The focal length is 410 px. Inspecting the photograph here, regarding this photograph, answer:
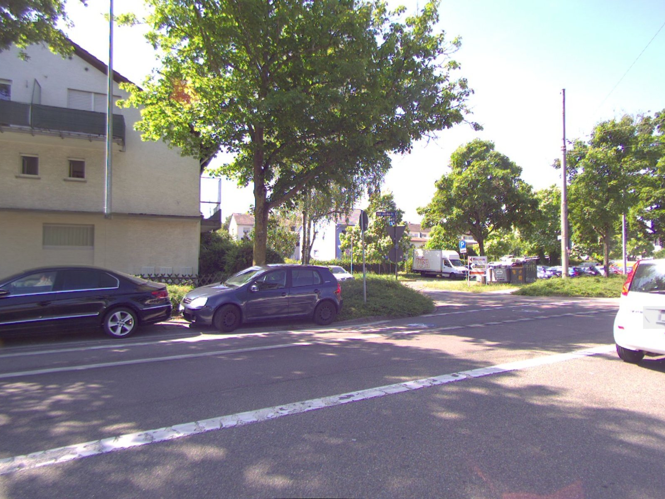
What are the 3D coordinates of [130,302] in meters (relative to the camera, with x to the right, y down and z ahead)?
(-4.14, 1.05, 8.22)

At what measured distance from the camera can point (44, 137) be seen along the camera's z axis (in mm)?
15345

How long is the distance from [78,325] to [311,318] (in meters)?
5.32

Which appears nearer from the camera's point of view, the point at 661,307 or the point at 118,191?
the point at 661,307

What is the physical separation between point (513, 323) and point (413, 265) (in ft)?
131

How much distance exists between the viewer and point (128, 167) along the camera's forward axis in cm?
1705

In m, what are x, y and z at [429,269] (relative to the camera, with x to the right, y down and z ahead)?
(11.17, 2.22, 47.77)

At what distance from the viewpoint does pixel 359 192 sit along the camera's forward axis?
2319 cm

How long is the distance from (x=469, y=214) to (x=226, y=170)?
811 inches

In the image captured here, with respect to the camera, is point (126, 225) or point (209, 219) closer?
point (126, 225)

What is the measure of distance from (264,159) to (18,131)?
31.4 ft

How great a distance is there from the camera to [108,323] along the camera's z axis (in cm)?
813

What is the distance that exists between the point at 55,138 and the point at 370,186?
50.1ft

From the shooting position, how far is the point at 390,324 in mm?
9956

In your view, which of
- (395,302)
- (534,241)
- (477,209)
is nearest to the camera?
(395,302)

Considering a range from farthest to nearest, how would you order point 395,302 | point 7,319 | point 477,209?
point 477,209
point 395,302
point 7,319

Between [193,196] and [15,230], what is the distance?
6868 millimetres

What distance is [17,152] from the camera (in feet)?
50.9

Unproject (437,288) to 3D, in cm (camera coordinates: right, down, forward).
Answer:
(591, 213, 2327)

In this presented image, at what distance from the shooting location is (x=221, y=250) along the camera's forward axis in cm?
1866

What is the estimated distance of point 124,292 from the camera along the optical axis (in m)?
8.24

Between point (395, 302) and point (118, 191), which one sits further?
point (118, 191)

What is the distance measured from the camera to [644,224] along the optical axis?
31.6 metres
